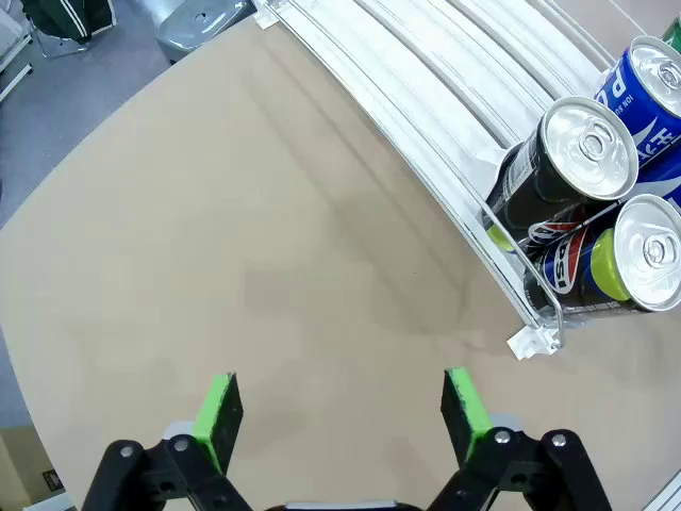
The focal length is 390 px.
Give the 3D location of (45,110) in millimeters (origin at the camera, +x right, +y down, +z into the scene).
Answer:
(-1600, -795, 1500)

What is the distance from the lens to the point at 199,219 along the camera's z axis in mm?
289

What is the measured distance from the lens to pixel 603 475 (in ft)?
0.70

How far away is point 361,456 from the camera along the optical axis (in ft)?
0.80

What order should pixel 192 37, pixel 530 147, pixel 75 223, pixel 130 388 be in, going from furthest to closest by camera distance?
pixel 192 37 → pixel 75 223 → pixel 130 388 → pixel 530 147

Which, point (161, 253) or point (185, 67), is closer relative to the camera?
point (161, 253)

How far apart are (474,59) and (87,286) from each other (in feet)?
1.29

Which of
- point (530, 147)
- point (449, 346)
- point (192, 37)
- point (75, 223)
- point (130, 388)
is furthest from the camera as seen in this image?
point (192, 37)

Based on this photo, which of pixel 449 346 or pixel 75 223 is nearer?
pixel 449 346

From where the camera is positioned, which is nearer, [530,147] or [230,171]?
[530,147]

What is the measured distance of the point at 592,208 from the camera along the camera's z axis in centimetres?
14.6

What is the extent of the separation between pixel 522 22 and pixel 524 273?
24.3 centimetres

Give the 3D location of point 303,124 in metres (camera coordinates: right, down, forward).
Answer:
(-0.031, -0.107, 0.293)

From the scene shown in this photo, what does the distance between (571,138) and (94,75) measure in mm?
2102

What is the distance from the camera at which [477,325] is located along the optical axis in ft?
0.82

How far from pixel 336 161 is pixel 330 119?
3.8 cm

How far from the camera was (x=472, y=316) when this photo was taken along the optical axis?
25.2 centimetres

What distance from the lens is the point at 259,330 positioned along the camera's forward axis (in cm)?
26.7

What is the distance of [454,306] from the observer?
255 millimetres

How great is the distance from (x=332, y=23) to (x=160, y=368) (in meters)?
0.33

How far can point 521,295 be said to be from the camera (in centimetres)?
24.0

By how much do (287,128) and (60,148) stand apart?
177.5cm

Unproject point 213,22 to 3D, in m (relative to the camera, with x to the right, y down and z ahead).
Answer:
(-0.373, -0.679, 0.918)
